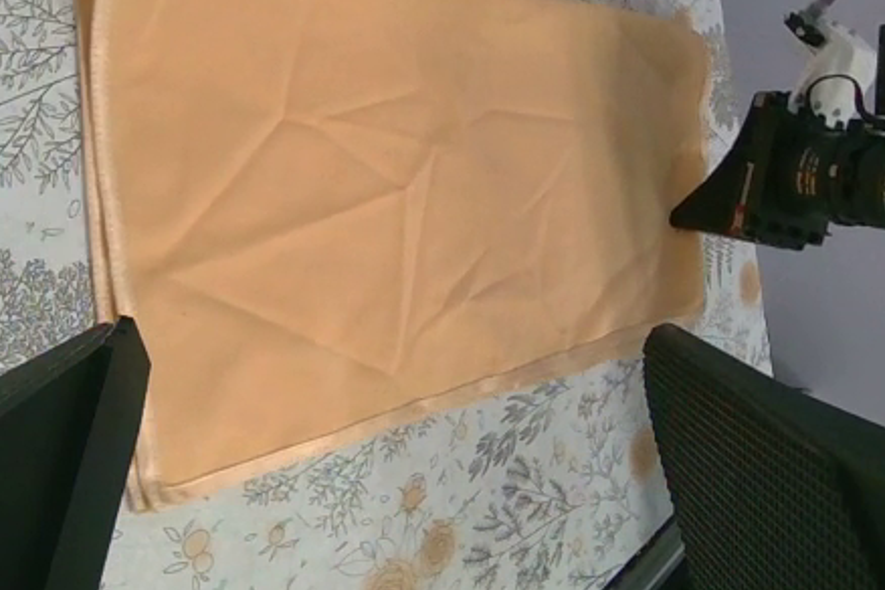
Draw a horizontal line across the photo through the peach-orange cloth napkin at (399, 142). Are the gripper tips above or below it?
Below
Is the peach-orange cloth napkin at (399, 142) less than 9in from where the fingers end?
No
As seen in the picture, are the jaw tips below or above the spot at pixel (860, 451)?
Above
